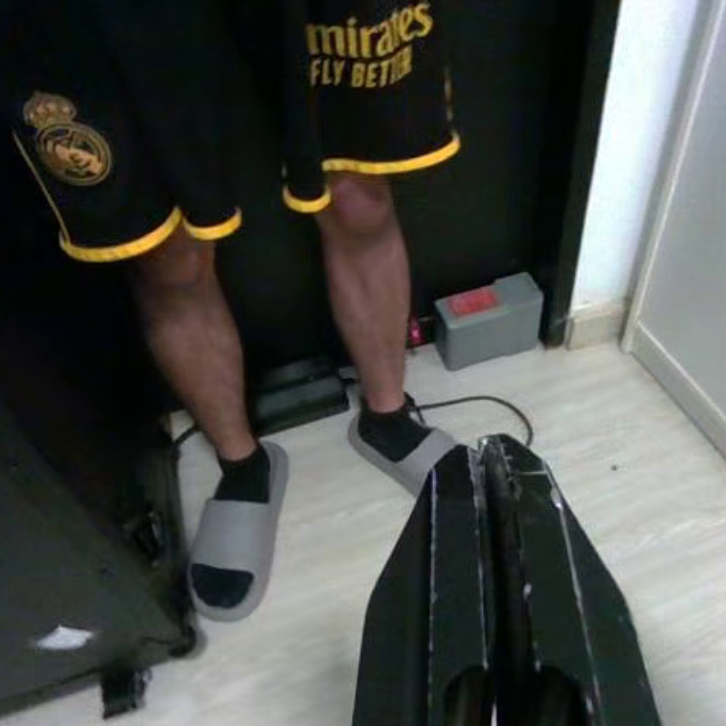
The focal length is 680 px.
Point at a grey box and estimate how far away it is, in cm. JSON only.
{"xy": [484, 323], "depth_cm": 110.1}
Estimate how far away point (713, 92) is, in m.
0.840
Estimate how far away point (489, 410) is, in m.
1.115
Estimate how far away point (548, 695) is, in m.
0.067
